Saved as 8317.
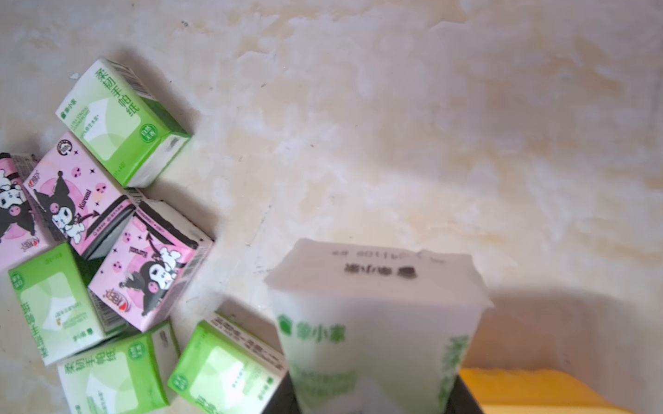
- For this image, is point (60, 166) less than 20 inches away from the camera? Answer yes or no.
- Yes
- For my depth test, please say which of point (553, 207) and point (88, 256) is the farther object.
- Out of point (553, 207) and point (88, 256), the one further from the camera is point (88, 256).
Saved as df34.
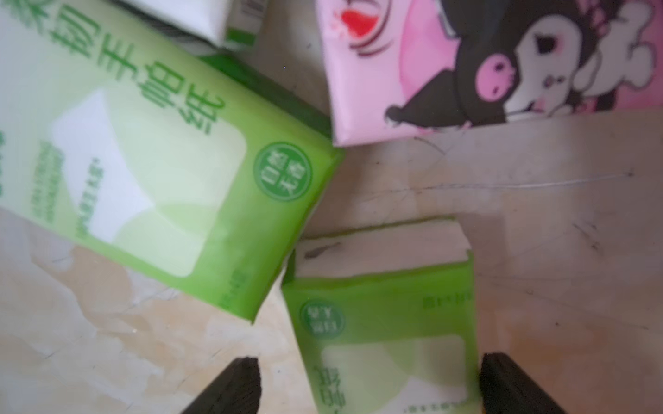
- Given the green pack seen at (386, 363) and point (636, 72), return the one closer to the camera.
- The nearer to the camera, of the green pack seen at (386, 363) and point (636, 72), is point (636, 72).
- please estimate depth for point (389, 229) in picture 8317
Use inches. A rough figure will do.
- Point (389, 229) in picture 8317 is at a depth of 9 inches.
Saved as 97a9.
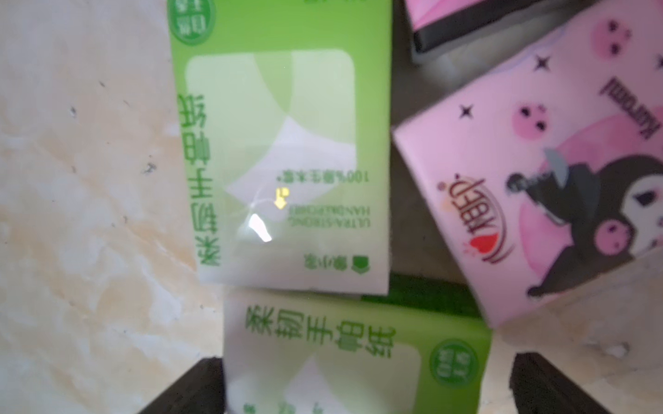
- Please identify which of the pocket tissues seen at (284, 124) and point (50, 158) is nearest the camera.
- Of point (50, 158) and the pocket tissues seen at (284, 124), the one nearer the lens is the pocket tissues seen at (284, 124).
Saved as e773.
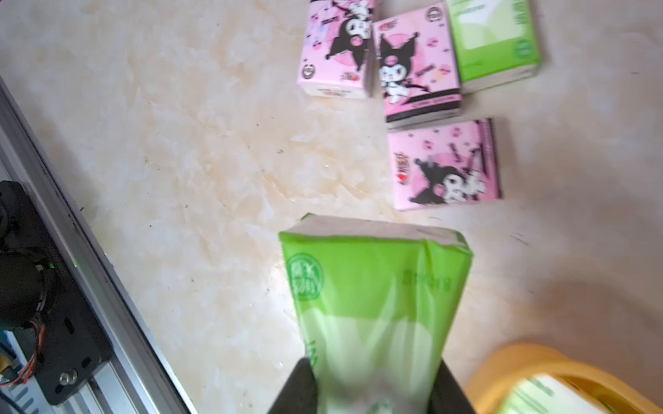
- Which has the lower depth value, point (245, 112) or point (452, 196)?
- In this photo, of point (245, 112) and point (452, 196), the one closer to the camera is point (452, 196).
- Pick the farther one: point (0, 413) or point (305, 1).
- Between point (0, 413) and point (305, 1), the object deeper in the scene is point (0, 413).
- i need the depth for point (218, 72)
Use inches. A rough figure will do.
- The distance between the camera and point (218, 72) comes out to 11 inches.
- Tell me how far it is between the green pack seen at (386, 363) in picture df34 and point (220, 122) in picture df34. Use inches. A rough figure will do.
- The estimated distance from point (220, 122) in picture df34 to the green pack seen at (386, 363) in picture df34 is 3 inches.
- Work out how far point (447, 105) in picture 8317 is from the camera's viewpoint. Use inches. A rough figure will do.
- The estimated depth of point (447, 105) in picture 8317 from the camera is 9 inches.
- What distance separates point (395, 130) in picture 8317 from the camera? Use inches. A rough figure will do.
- Point (395, 130) in picture 8317 sits 9 inches from the camera.
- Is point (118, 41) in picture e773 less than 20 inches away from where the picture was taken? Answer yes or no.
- Yes
